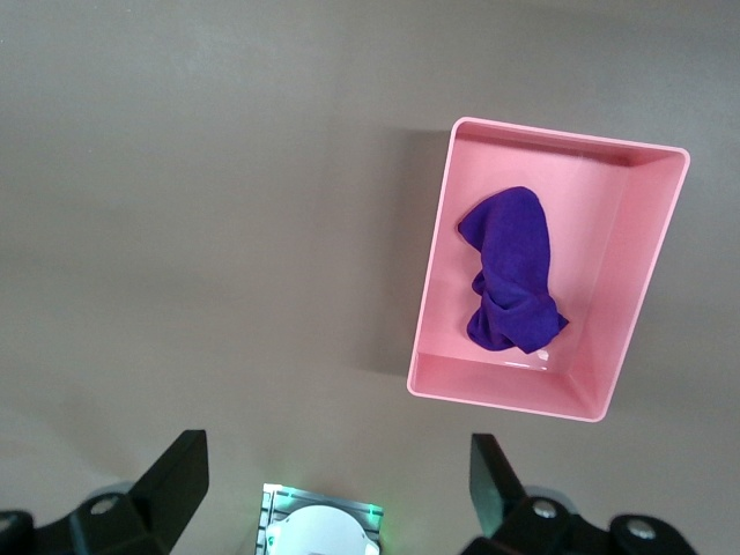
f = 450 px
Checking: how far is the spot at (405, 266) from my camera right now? 59.6 centimeters
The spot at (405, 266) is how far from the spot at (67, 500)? 70.5 centimeters
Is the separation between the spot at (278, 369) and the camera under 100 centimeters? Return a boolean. True
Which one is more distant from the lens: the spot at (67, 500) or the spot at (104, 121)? The spot at (67, 500)
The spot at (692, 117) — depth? 52.0 centimeters
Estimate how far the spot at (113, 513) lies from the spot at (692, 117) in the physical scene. 65.0 centimeters
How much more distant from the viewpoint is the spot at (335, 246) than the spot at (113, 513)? 49.1 centimeters
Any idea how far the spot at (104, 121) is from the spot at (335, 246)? 33.5 centimeters
